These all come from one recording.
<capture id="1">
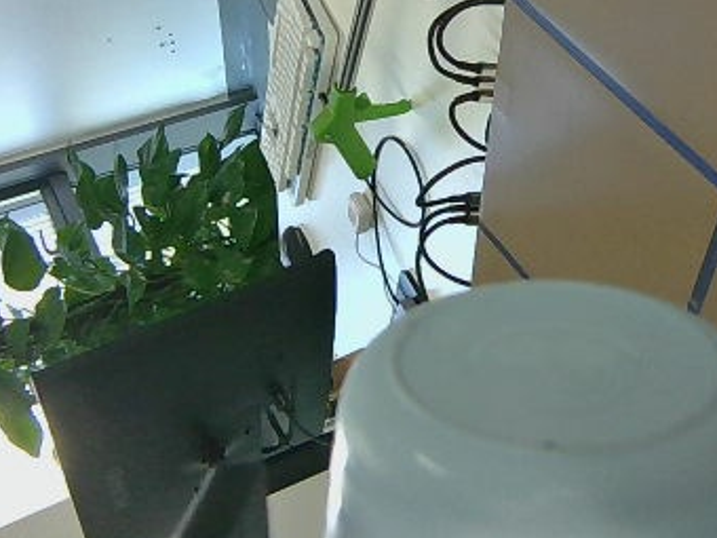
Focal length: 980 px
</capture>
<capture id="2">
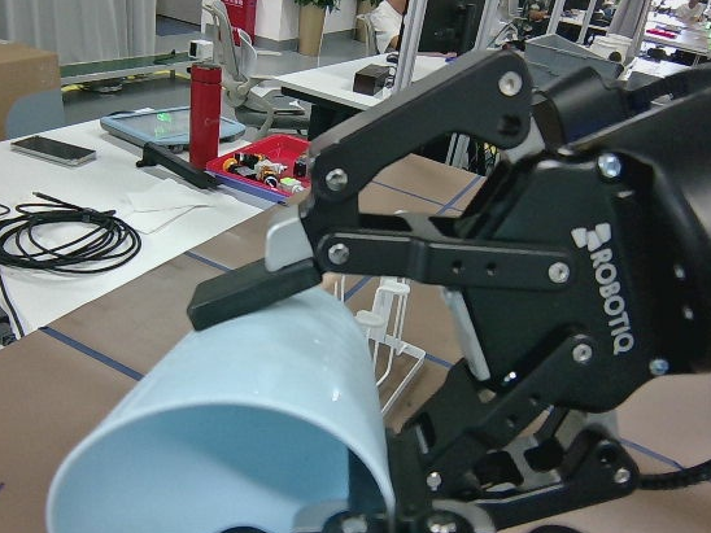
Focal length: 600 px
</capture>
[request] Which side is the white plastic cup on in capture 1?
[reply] right
